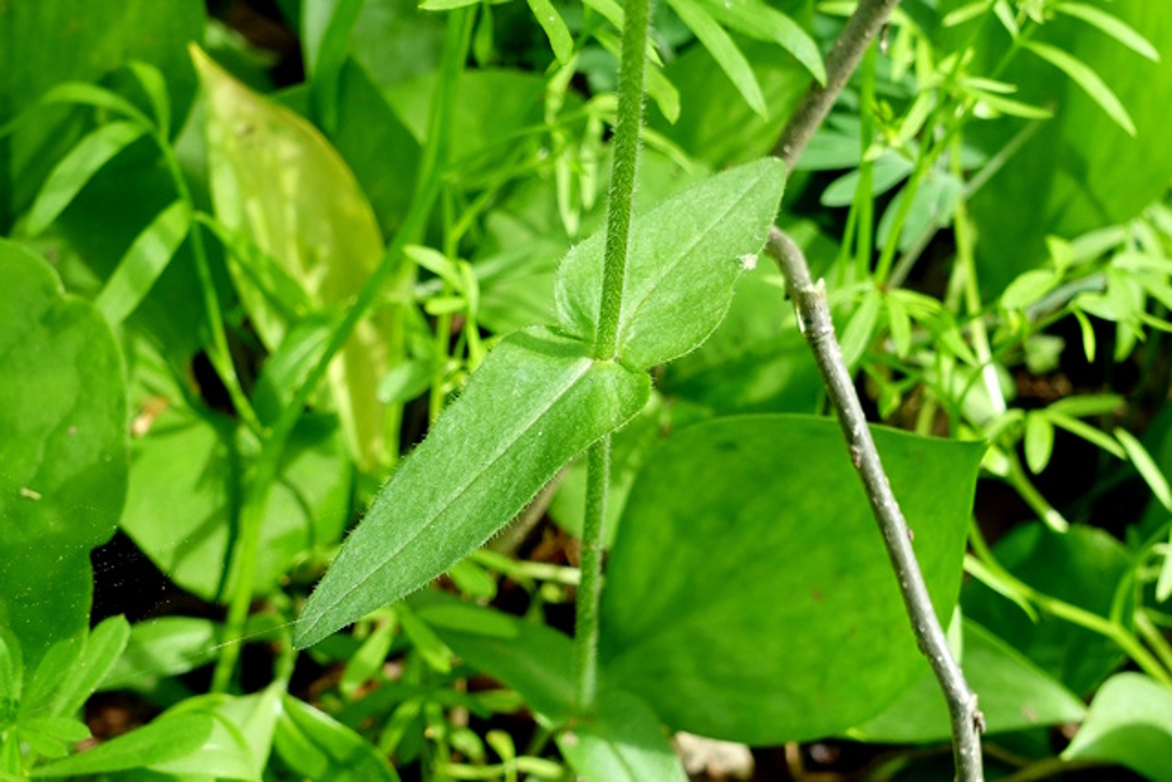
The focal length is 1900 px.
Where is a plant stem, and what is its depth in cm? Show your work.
Position in the image: (592, 579)
Opposite edges: (581, 711), (599, 440)
Size in the image = √((599 - 581)² + (711 - 440)²) = 272 px
Actual size ≈ 3.4 cm
Distance = focal length × actual size / size in the image = 1900 × 3.4 / 272 = 23.8 cm
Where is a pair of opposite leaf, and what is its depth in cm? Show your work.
Position in the image: (552, 394)
Opposite edges: (299, 643), (779, 163)
Size in the image = √((779 - 299)² + (643 - 163)²) = 679 px
Actual size ≈ 7.5 cm
Distance = focal length × actual size / size in the image = 1900 × 7.5 / 679 = 21.0 cm
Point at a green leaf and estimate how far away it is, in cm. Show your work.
Position in the image: (299, 233)
Opposite edges: (196, 50), (383, 453)
Size in the image = √((383 - 196)² + (453 - 50)²) = 444 px
Actual size ≈ 7.0 cm
Distance = focal length × actual size / size in the image = 1900 × 7.0 / 444 = 30.0 cm
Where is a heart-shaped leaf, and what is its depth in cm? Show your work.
Position in the image: (777, 577)
Opposite edges: (605, 680), (982, 449)
Size in the image = √((982 - 605)² + (680 - 449)²) = 442 px
Actual size ≈ 5.9 cm
Distance = focal length × actual size / size in the image = 1900 × 5.9 / 442 = 25.4 cm
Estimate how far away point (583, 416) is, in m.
0.209
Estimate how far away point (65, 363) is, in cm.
25.1
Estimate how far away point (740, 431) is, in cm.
25.1
